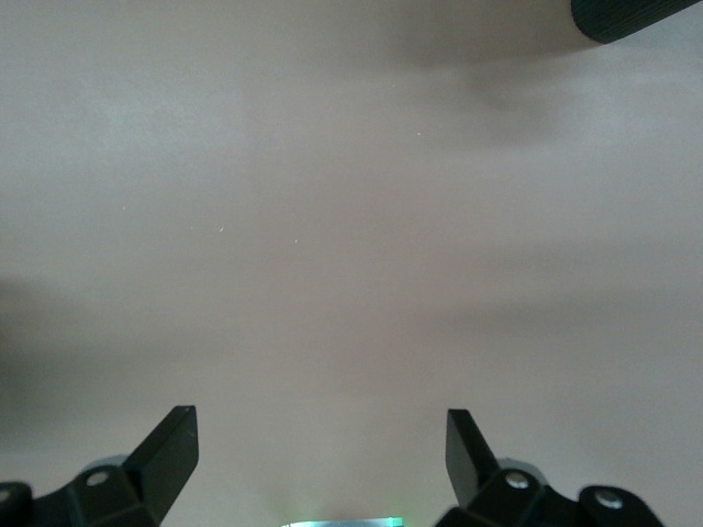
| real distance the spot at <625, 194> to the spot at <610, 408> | 12.2 in |
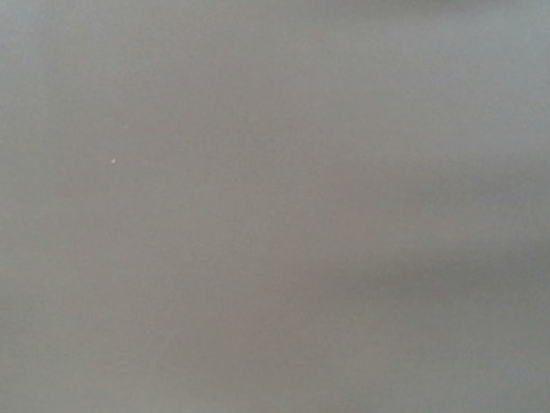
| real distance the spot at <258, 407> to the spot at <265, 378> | 1.2 in |
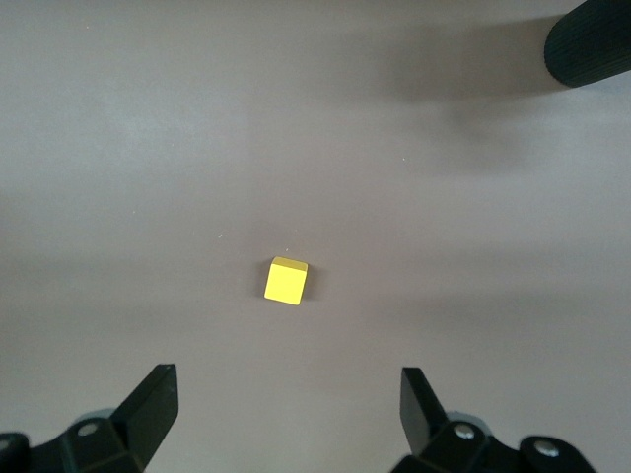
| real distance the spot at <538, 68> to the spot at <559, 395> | 19.0 in |
